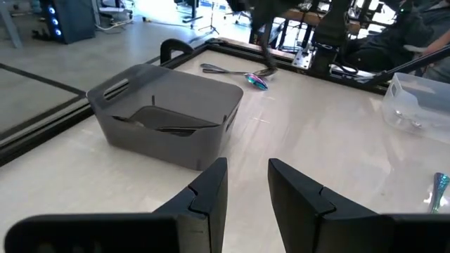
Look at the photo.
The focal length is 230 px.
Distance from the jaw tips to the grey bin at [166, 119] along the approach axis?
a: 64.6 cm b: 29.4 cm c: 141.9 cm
b
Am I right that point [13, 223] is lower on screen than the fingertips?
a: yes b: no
a
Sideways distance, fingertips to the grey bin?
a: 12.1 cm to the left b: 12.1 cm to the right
a
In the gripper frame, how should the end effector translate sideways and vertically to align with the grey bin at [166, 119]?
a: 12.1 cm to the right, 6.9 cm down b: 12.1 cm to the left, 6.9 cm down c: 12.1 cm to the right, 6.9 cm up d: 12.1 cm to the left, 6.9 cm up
b
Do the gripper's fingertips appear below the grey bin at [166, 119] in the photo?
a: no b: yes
b
